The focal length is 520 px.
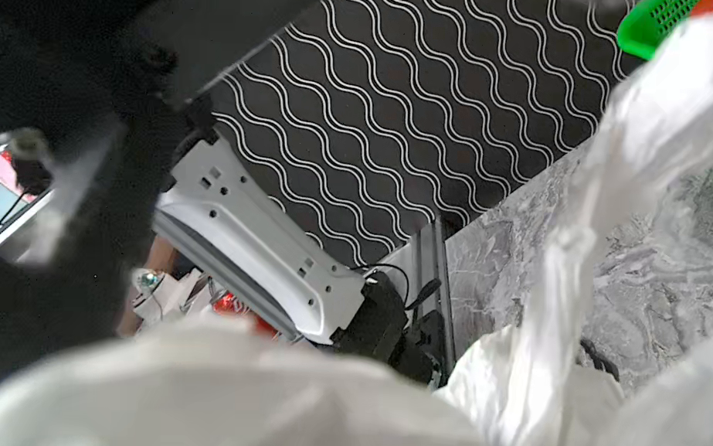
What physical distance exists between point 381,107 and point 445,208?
18.2cm

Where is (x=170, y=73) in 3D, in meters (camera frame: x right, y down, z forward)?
(-0.039, -0.032, 0.128)

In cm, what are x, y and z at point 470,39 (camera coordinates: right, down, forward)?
(15.7, -23.3, 67.6)

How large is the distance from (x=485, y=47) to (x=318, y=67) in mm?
226

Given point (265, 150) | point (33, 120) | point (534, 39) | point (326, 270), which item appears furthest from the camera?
point (265, 150)

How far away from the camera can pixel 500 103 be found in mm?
716

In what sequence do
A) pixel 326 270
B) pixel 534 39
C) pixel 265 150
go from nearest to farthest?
pixel 326 270
pixel 534 39
pixel 265 150

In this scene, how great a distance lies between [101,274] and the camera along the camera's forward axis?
0.298 feet

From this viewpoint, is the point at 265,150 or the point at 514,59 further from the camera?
the point at 265,150

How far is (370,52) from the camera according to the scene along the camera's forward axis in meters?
0.700

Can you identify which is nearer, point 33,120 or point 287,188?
point 33,120

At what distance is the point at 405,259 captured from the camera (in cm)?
80.4

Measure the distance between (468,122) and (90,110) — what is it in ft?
2.196

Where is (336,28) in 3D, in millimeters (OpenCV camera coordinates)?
(-20, -238, 689)

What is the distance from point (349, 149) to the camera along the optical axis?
773 mm

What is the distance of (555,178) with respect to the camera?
659 mm

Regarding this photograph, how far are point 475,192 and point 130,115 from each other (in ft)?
2.332

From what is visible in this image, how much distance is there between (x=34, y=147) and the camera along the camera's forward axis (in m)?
0.113

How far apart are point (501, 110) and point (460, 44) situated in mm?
110

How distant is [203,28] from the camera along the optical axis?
0.122 meters

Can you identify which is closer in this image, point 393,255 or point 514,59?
point 514,59

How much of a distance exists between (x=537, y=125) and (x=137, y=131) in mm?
693

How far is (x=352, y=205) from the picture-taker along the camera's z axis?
2.687 feet
